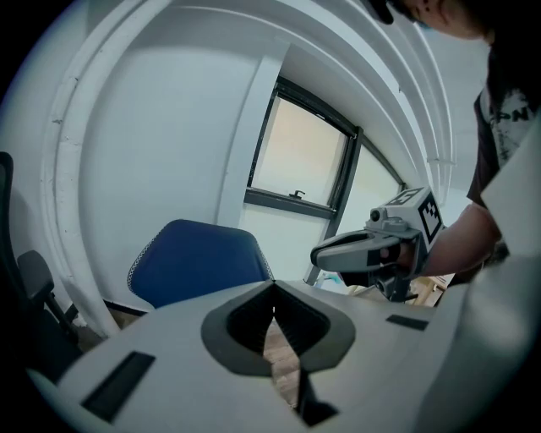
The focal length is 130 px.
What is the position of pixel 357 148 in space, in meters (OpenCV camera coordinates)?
(0.796, -0.633, 0.963)

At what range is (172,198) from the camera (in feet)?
1.426

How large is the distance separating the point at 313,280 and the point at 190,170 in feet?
4.845

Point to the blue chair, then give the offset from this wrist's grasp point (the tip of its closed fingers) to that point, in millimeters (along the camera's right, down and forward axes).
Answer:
(199,258), offset (-220, 70, 230)

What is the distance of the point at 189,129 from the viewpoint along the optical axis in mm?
384

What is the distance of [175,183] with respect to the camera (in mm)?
423

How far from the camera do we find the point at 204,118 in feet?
1.276

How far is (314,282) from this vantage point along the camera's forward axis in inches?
52.93

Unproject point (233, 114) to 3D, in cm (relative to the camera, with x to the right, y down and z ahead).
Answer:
(-14.8, -41.0, 42.0)

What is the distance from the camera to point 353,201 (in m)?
1.249

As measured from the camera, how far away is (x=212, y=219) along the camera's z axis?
20.37 inches

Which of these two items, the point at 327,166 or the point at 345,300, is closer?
the point at 345,300

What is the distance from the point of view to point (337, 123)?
846 millimetres

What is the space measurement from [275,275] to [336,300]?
4.042 feet

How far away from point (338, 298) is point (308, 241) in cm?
116.6

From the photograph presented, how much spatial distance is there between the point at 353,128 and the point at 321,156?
46.9 centimetres

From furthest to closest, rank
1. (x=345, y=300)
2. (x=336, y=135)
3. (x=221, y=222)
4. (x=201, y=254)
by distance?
(x=336, y=135), (x=221, y=222), (x=201, y=254), (x=345, y=300)

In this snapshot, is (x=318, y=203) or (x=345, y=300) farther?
(x=318, y=203)
